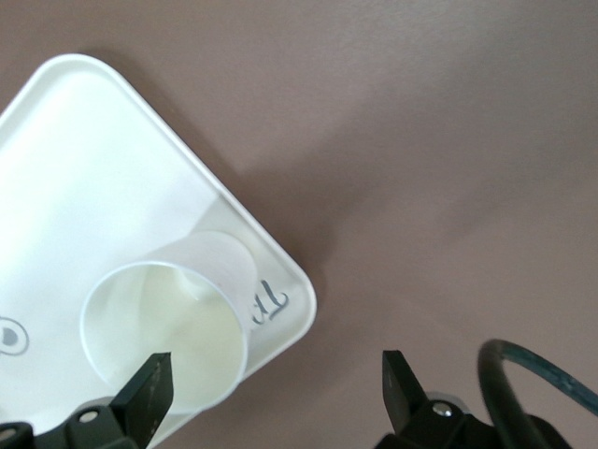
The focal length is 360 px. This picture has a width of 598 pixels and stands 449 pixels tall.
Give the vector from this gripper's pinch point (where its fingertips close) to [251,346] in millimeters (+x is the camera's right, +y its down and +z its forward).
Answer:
(-23, 22, 81)

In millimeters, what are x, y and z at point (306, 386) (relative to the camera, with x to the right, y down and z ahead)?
(4, 115, 258)

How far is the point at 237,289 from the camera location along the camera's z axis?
0.571 ft

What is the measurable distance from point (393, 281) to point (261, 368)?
11.2 centimetres

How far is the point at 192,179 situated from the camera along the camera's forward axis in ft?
0.710

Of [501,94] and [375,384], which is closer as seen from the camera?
[501,94]

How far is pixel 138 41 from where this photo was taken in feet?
0.664

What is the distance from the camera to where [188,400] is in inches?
6.74

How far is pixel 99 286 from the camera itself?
6.49 inches

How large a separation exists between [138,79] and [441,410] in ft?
0.719

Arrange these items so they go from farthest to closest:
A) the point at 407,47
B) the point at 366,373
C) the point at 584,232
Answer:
the point at 366,373
the point at 584,232
the point at 407,47

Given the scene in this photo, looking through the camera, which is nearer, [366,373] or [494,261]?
[494,261]

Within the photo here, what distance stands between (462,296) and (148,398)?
7.53 inches

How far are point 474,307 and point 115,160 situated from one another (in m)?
0.243

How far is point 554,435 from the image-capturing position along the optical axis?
9.2 cm

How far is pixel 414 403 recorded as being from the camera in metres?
0.112

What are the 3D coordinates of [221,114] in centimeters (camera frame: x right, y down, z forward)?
(-4.6, -6.5, 21.1)

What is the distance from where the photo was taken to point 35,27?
203mm

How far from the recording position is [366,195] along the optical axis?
8.61 inches

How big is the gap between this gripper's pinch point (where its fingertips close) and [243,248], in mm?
79

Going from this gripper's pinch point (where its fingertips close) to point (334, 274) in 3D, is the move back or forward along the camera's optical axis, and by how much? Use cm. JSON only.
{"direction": "forward", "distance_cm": 7.0}

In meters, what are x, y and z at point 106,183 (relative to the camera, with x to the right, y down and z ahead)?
(-0.120, -0.026, 0.220)

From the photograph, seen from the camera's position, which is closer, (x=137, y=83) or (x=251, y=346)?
(x=137, y=83)

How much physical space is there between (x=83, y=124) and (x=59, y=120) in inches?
0.58

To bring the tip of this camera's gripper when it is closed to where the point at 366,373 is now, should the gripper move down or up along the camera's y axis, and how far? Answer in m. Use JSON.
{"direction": "down", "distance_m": 0.044}

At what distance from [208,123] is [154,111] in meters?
0.032

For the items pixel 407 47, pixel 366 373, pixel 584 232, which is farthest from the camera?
pixel 366 373
